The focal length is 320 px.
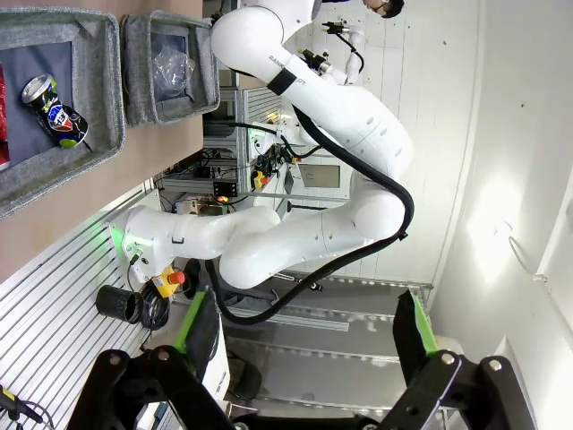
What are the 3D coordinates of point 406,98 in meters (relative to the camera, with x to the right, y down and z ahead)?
(1.141, -1.184, 2.917)

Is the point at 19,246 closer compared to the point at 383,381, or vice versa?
the point at 19,246

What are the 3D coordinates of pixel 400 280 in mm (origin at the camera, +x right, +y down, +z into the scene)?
(1347, 748, 3765)

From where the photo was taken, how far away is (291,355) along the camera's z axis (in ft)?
10.15

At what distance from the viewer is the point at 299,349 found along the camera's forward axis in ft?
10.35

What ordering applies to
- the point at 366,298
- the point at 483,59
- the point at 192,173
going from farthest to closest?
1. the point at 366,298
2. the point at 483,59
3. the point at 192,173

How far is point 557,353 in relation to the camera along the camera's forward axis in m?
1.24

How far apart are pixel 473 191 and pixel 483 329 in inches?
53.07

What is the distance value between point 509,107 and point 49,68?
2.81 meters

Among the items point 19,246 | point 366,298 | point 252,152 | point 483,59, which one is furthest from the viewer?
point 366,298

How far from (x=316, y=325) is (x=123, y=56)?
3.34 meters

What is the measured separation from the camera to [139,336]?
0.86 m

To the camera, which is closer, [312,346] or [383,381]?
[383,381]

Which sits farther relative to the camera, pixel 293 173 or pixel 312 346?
pixel 312 346

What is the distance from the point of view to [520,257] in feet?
6.02

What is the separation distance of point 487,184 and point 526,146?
0.71 meters

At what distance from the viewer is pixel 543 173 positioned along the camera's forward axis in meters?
1.62

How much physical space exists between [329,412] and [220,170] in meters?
2.30

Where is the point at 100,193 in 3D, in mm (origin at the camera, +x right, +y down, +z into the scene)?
(-335, -45, 508)

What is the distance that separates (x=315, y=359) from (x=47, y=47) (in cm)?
323.6

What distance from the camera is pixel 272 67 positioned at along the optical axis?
1.533 feet

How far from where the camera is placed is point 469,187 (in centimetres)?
293.1

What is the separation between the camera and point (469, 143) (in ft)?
9.53
